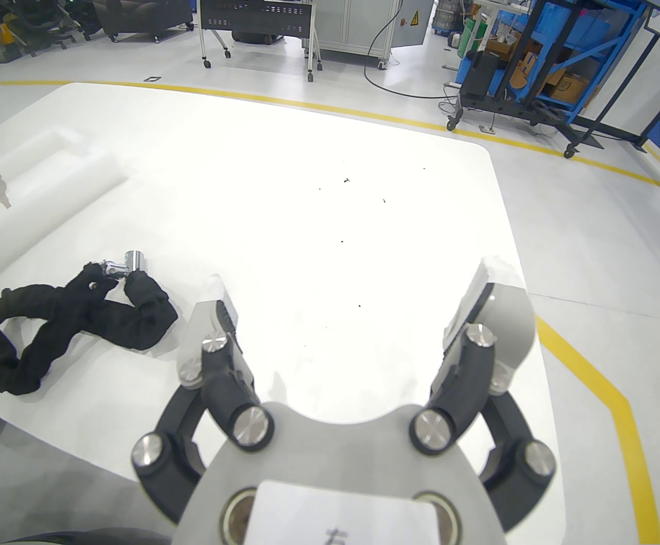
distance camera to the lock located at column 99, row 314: 21.8 cm
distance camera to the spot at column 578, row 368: 88.6 cm
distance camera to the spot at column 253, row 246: 30.3 cm
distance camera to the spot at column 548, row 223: 136.6 cm
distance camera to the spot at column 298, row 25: 219.8 cm
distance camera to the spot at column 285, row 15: 215.2 cm
